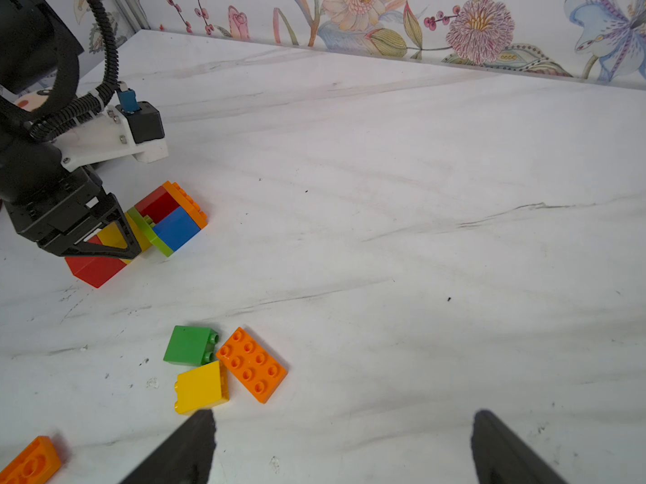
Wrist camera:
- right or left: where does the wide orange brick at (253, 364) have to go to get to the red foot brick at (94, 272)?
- left
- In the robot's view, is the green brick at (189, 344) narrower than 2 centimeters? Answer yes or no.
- no
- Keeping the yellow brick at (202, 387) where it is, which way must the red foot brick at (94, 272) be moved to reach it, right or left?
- right
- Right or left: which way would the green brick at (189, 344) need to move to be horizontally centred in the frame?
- right
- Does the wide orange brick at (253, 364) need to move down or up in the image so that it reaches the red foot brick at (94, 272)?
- up
